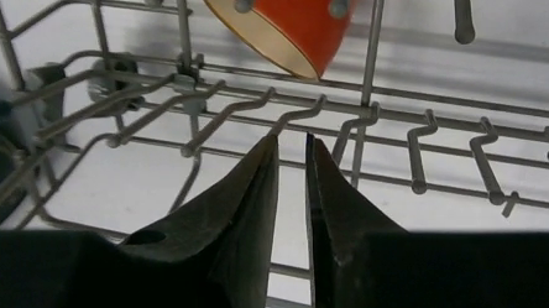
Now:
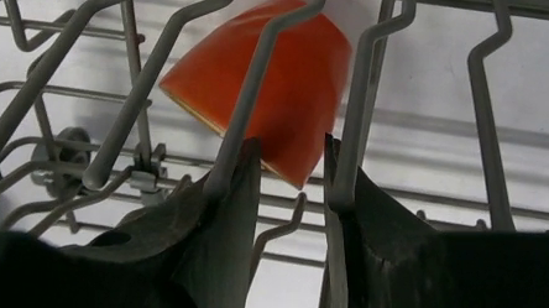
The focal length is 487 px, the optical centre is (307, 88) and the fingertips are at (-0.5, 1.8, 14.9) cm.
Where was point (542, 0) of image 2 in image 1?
out of view
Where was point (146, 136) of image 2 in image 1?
[187, 44]
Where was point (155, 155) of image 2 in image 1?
[194, 62]
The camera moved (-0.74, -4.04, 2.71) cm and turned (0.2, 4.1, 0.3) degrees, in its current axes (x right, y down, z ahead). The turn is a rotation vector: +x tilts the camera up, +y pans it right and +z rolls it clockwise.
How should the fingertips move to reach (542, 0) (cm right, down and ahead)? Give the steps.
Same point in image 1: out of view, so can't triangulate
Estimated depth ≈ 14.1 cm
Right of the camera = (x - centre x) * depth / focal length = (542 - 307) * 14.1 / 487 = 6.8 cm
Down from the camera = (y - centre y) * depth / focal length = (0 - 88) * 14.1 / 487 = -2.5 cm
Offset = (right, down, depth) - fingertips = (6.8, -2.5, 14.1) - (-0.5, 1.8, 14.9) = (7.3, -4.3, -0.8) cm
Between the fingers? no
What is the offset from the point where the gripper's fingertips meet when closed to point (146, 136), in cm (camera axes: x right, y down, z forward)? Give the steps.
Same point in image 1: (187, 44)
Lens distortion: small
With the camera's turn undone = (187, 44) rotated by (-0.2, -4.1, -0.3) degrees = (149, 46)
Parallax in y = 46 - 136 = -90 px
Pixels from centre = 46 - 88 = -42 px
Depth = (focal length * move down - pixels from centre * move ahead) / parallax = (487 * (-4.04) - (-42) * 2.71) / (-90) = (-1967.48 - (-113.82)) / (-90) = -1853.66 / (-90) = 20.6 cm
Right of the camera = (x - centre x) * depth / focal length = (146 - 307) * 20.6 / 487 = -6.8 cm
Down from the camera = (y - centre y) * depth / focal length = (136 - 88) * 20.6 / 487 = 2.0 cm
Offset = (right, down, depth) - fingertips = (-6.8, 2.0, 20.6) - (-0.5, 1.8, 14.9) = (-6.3, 0.2, 5.7) cm
Between the fingers? no
